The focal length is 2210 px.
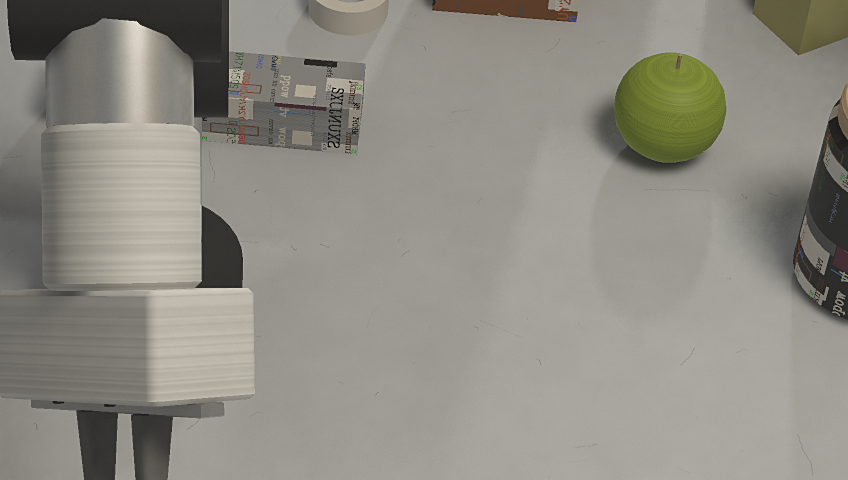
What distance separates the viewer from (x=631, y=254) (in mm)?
1317

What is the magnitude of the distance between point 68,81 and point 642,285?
0.470m

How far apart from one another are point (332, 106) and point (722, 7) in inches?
12.28

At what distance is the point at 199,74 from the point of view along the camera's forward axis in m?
1.100

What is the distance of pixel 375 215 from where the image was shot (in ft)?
4.351

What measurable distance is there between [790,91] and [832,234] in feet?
0.675

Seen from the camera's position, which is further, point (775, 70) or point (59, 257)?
point (775, 70)

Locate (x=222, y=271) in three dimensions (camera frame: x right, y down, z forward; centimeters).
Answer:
(-11.2, 1.8, 123.4)

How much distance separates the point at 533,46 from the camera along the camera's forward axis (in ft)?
4.765

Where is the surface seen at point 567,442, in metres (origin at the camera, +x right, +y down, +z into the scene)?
(0.078, 0.111, 1.207)

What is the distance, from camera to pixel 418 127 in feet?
4.548

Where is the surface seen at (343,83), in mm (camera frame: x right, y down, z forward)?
(-49, -96, 1354)

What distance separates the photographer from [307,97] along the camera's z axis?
1342mm

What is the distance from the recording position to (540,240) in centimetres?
132.0

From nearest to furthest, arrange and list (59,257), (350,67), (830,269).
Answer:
1. (59,257)
2. (830,269)
3. (350,67)

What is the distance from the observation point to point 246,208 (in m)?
1.323

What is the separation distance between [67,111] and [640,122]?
49.7 centimetres

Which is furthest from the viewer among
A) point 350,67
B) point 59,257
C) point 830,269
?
point 350,67

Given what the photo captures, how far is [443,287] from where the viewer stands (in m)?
1.286

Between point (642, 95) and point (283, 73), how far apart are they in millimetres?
220

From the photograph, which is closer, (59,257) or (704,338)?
(59,257)

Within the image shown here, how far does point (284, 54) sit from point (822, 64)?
0.355 m
